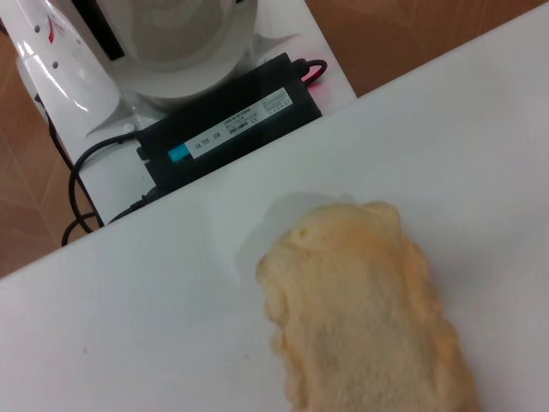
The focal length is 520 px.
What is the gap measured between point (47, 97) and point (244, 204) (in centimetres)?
63.9

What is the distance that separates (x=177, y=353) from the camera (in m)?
0.20

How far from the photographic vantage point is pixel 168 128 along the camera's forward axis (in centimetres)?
65.5

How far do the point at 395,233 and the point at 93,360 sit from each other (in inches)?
4.96

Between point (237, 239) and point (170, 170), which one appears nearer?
point (237, 239)

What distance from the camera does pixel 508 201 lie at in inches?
8.61

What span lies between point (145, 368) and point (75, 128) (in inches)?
23.84

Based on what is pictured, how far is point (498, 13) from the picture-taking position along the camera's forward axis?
1.07 m

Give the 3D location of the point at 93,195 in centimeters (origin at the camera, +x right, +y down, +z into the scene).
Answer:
(-25.8, -1.6, 71.9)

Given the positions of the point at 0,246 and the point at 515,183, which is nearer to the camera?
the point at 515,183

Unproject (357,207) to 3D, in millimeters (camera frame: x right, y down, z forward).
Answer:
(29, 0, 194)

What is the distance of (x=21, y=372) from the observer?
0.20 m

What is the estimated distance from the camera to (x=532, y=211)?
0.22m

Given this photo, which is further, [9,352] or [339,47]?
[339,47]

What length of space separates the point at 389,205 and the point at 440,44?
0.95 metres

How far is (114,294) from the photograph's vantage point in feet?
0.68

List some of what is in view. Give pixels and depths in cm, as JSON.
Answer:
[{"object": "bread", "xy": [369, 318], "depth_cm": 17.2}]

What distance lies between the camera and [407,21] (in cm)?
104.4
